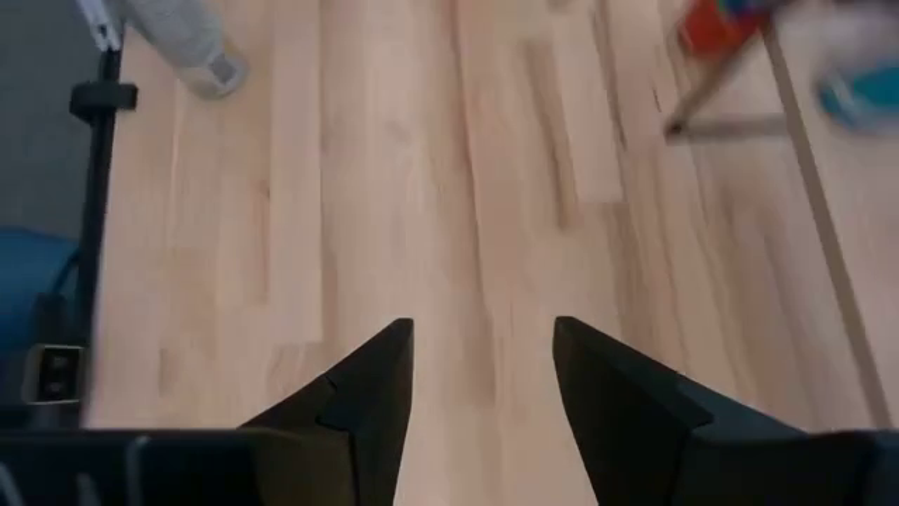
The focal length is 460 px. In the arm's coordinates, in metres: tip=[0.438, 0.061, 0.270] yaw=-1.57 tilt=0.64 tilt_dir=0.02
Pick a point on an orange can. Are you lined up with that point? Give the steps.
Orange can: at (724, 21)
Where the gripper would land if lowered vertically: (463, 371)
Gap right in the picture ≈ 0.229 m
Gap up in the picture ≈ 0.293 m
Picture right, in the arm's axes = (cos(yaw), sin(yaw)) = (cos(-1.57), sin(-1.57)) = (0.001, -1.000)
Picture up, in the arm's axes = (-sin(yaw), cos(yaw)) = (1.000, 0.001)
Move = gap right × picture right + gap up × picture up = 0.229 × (0.001, -1.000) + 0.293 × (1.000, 0.001) = (0.293, -0.229) m
Target = tip + move = (0.438, 0.061) + (0.293, -0.229) = (0.731, -0.168) m
Length of the move = √(0.293² + (-0.229)²) = 0.372 m
Lined up (within 0.02 m)? 0.372 ≥ 0.02, so no
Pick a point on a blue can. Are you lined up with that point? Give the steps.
Blue can: at (858, 96)
Where the gripper would land if lowered vertically: (463, 371)
Gap right in the picture ≈ 0.214 m
Gap up in the picture ≈ 0.140 m
Picture right, in the arm's axes = (cos(yaw), sin(yaw)) = (cos(-1.57), sin(-1.57)) = (0.001, -1.000)
Picture up, in the arm's axes = (-sin(yaw), cos(yaw)) = (1.000, 0.001)
Move = gap right × picture right + gap up × picture up = 0.214 × (0.001, -1.000) + 0.140 × (1.000, 0.001) = (0.140, -0.214) m
Target = tip + move = (0.438, 0.061) + (0.140, -0.214) = (0.578, -0.153) m
Length of the move = √(0.140² + (-0.214)²) = 0.256 m
Lined up (within 0.02 m)? 0.256 ≥ 0.02, so no
